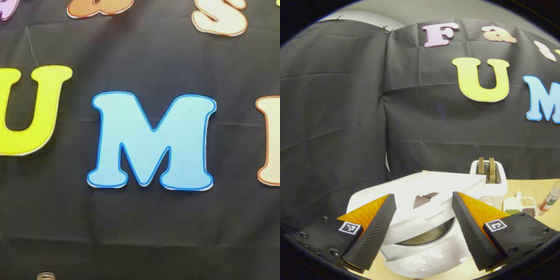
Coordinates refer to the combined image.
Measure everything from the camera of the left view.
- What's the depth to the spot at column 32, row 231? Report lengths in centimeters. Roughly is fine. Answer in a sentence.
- The camera is separated from the spot at column 32, row 231 by 89 centimeters.
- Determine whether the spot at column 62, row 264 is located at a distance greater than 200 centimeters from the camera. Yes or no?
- no
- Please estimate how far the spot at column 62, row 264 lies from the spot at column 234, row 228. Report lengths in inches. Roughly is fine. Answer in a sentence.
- As the crow flies, the spot at column 62, row 264 to the spot at column 234, row 228 is 21 inches.
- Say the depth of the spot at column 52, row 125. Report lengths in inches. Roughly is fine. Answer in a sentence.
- From the viewpoint of this photo, the spot at column 52, row 125 is 38 inches away.
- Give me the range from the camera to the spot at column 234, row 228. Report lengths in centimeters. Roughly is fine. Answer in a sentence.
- From the viewpoint of this photo, the spot at column 234, row 228 is 84 centimeters away.
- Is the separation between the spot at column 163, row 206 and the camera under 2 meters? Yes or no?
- yes
